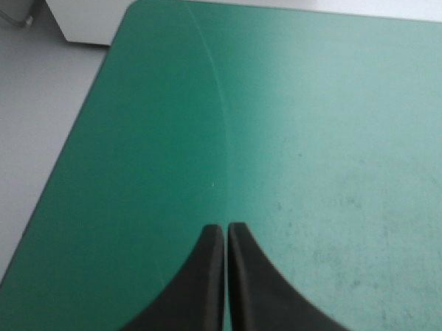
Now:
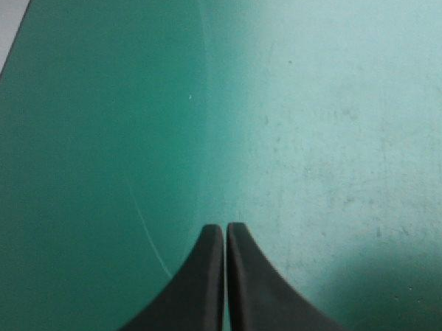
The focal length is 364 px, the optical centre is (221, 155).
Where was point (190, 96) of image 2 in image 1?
[213, 184]
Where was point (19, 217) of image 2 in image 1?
[63, 291]
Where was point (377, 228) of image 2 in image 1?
[382, 311]
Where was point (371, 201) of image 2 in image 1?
[376, 285]
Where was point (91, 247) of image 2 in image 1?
[123, 321]
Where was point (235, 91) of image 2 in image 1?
[252, 180]
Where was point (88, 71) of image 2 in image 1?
[129, 162]
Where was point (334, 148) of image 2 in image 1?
[341, 234]
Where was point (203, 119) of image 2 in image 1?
[224, 205]
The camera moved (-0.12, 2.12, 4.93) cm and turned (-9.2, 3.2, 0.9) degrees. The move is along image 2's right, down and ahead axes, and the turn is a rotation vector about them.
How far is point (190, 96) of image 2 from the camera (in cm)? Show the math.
Same point in image 1: (213, 184)
Lens distortion: small
With the camera's turn undone = (213, 184) rotated by (9.2, -3.2, -0.9) degrees = (193, 126)
Parallax in y = 126 - 96 = 30 px
Pixels from centre = 126 - 155 = -29 px
Depth = (focal length × move down - pixels from centre × move ahead) / parallax = (364 × 2.12 - (-29) × 4.93) / 30 = (771.68 - (-142.97)) / 30 = 914.65 / 30 = 30.5 cm
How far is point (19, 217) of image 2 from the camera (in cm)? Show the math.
Same point in image 1: (63, 291)
Lens distortion: small
With the camera's turn undone = (63, 291) rotated by (9.2, -3.2, -0.9) degrees = (48, 233)
Parallax in x = 48 - 19 = 29 px
Pixels from centre = 48 - 221 = -173 px
Depth = (focal length × move right - pixels from centre × move ahead) / parallax = (364 × (-0.12) - (-173) × 4.93) / 29 = (-43.68 - (-852.89)) / 29 = 809.21 / 29 = 27.9 cm
